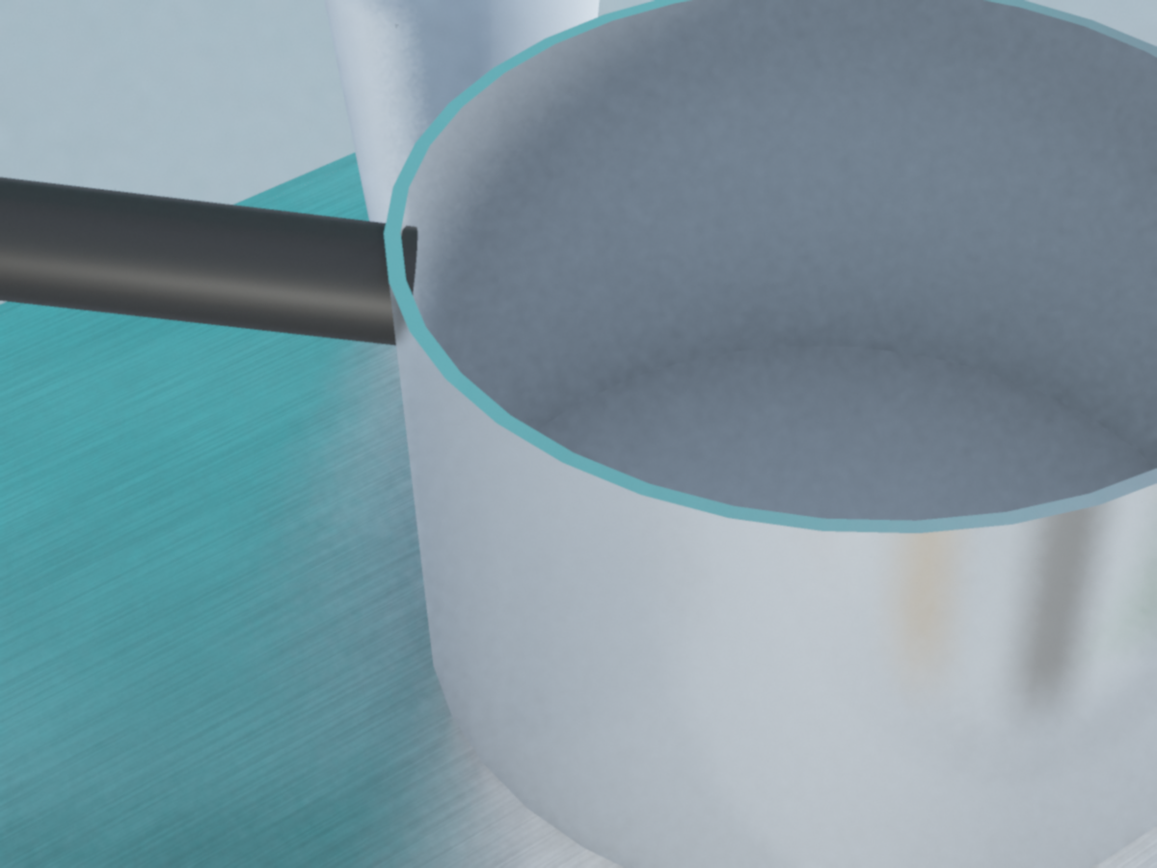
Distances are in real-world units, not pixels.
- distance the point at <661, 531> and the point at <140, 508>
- ~7.0 inches
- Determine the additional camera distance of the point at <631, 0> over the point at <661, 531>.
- ~102.0 inches
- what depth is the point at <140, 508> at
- ~21.8 inches
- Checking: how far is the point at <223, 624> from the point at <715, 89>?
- ~5.9 inches
